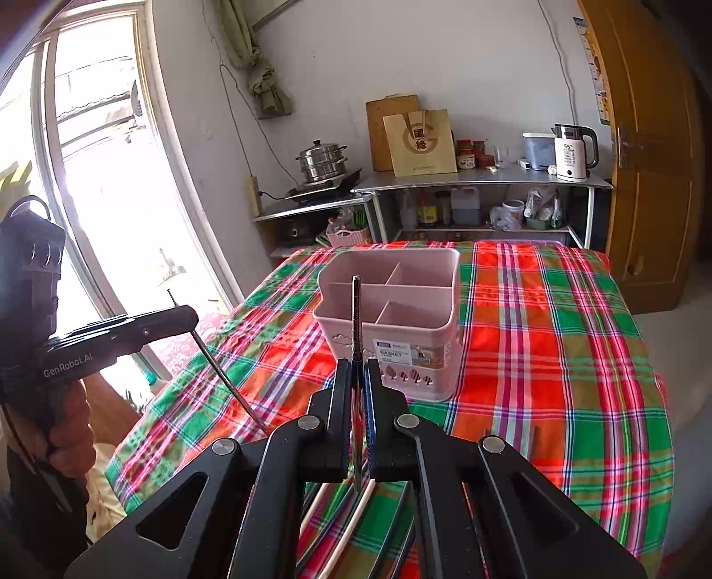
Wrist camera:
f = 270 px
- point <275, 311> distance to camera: 20.7 in
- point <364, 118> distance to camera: 53.5 in
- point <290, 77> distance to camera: 51.1 in
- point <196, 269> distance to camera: 57.2 in
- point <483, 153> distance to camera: 46.6 in
